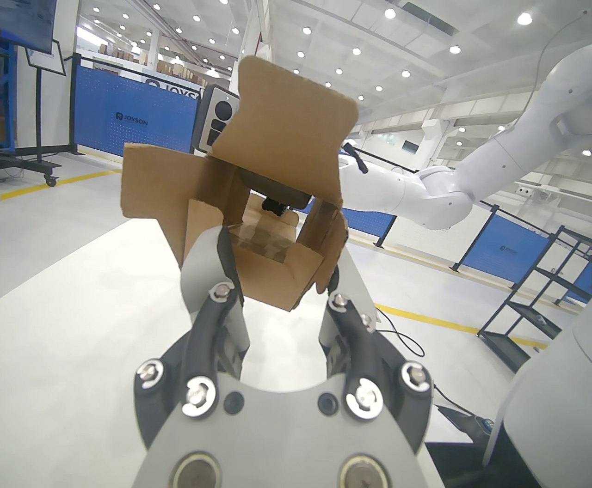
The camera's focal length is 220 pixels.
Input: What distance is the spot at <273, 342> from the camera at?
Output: Approximately 36.1 cm.
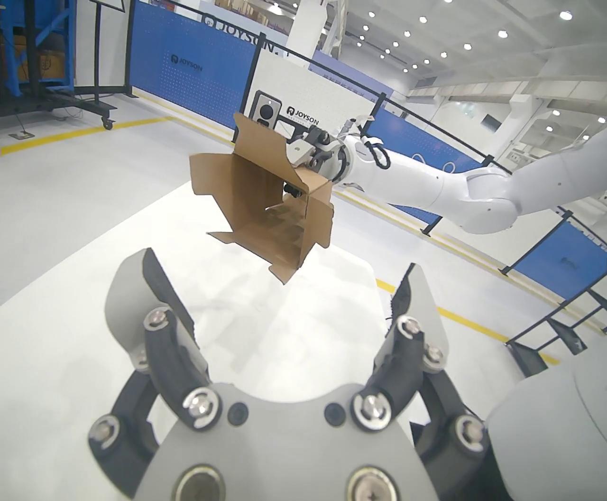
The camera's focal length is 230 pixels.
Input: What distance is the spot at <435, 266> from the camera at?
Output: Approximately 251.9 cm.
